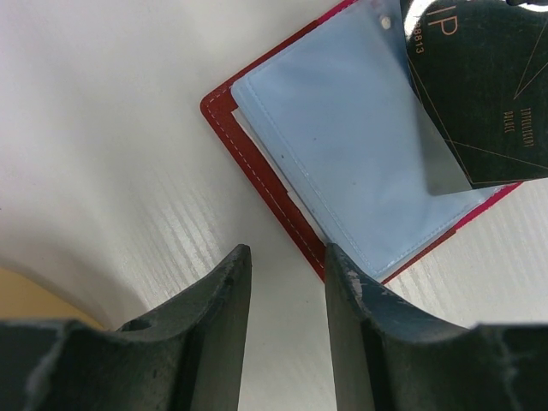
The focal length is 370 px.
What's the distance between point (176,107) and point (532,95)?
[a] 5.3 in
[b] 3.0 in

a

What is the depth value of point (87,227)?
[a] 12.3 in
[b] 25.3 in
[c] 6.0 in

c

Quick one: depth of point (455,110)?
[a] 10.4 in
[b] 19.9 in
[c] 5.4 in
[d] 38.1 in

c

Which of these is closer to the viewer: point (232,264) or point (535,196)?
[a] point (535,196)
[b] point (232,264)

b

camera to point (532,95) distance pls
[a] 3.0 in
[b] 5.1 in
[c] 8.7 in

b

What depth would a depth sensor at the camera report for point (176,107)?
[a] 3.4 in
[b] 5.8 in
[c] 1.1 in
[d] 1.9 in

b

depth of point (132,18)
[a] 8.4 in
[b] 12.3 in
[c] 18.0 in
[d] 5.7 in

d

